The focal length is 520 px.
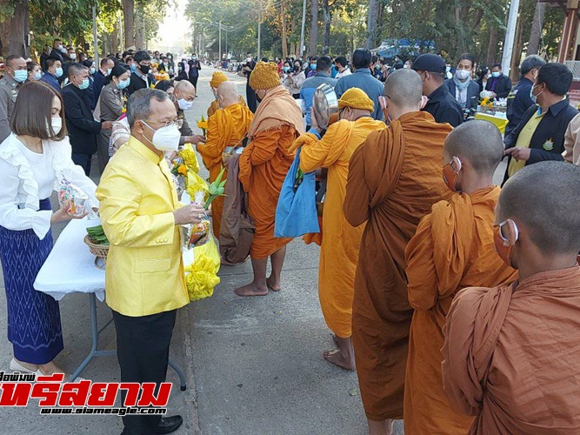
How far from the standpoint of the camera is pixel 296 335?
3853mm

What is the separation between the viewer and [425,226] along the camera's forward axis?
1997mm

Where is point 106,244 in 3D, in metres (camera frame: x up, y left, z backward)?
(-0.15, 1.00, -2.79)

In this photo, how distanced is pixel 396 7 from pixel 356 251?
26391 mm

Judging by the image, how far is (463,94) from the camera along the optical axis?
9.09 metres

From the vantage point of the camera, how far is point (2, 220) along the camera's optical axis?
273 centimetres

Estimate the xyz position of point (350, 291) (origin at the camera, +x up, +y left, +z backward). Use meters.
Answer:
(-0.46, -0.37, -3.29)

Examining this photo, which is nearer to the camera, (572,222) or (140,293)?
(572,222)

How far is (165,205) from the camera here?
2348 millimetres

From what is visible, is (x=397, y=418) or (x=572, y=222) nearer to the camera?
(x=572, y=222)

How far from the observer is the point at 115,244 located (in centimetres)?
220

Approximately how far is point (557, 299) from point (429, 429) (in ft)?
3.51

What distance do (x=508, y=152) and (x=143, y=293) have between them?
8.43 feet

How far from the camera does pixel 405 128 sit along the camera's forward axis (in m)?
2.54

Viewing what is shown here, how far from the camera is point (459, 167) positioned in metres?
2.04

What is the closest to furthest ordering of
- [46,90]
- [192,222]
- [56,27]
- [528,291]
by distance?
[528,291] → [192,222] → [46,90] → [56,27]

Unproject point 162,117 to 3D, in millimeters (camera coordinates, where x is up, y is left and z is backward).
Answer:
(458, 583, -2353)

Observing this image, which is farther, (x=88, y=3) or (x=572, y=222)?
(x=88, y=3)

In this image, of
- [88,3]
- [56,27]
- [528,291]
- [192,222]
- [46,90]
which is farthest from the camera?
[56,27]

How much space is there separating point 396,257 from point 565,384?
51.2 inches

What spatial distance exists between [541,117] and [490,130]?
6.69 feet

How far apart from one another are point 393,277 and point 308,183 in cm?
125

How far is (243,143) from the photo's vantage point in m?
4.80
